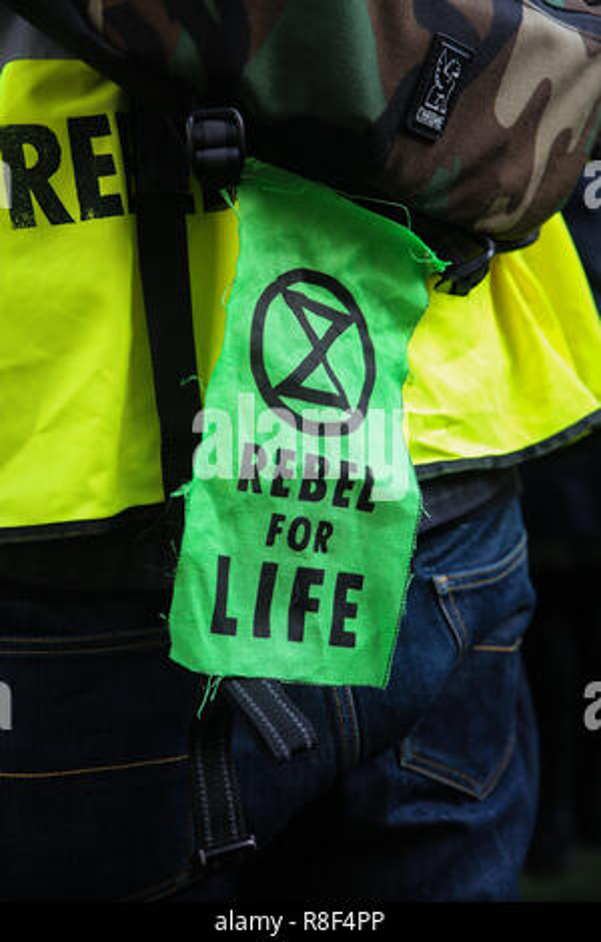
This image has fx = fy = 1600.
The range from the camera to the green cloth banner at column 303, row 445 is 31.2 inches.
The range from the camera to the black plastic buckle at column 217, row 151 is 30.2 inches.
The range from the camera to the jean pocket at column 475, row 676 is 40.2 inches.
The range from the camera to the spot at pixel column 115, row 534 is 33.5 inches.
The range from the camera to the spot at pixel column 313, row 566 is 31.4 inches.
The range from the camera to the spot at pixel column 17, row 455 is 32.5 inches.
